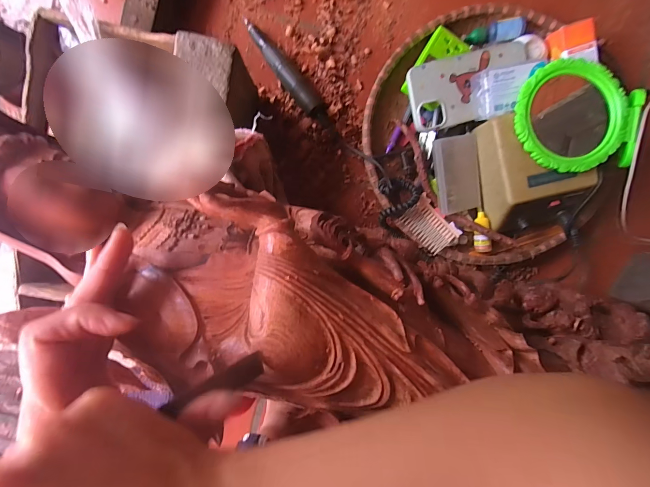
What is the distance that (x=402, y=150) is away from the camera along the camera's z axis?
455 millimetres

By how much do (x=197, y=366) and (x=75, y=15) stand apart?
37.4cm

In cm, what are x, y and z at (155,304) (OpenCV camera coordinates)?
(-10.0, 3.6, 19.8)

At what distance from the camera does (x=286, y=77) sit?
438 mm

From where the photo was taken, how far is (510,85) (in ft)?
1.28

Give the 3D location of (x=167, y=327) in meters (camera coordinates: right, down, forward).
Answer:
(-0.091, 0.048, 0.193)

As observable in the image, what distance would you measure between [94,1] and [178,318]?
0.49 metres

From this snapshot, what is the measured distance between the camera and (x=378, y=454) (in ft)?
0.46

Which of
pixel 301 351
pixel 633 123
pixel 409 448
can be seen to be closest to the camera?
pixel 409 448

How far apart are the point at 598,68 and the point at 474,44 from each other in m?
0.15

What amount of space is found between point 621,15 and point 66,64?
0.70m

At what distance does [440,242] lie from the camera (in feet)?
1.45

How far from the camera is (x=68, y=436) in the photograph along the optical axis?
0.11 metres

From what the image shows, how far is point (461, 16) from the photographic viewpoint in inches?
17.01

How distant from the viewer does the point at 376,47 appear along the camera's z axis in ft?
1.51

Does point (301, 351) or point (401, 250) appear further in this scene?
point (401, 250)

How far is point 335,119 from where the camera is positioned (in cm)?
45.6

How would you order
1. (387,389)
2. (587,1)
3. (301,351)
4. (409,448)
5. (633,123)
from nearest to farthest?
1. (409,448)
2. (301,351)
3. (387,389)
4. (633,123)
5. (587,1)

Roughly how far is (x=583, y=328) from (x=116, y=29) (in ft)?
1.93

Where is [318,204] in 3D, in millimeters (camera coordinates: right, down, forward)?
(-8, -56, 472)

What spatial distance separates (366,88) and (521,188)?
24.2 centimetres

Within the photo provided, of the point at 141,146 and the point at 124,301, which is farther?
the point at 141,146

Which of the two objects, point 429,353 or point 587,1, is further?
point 587,1
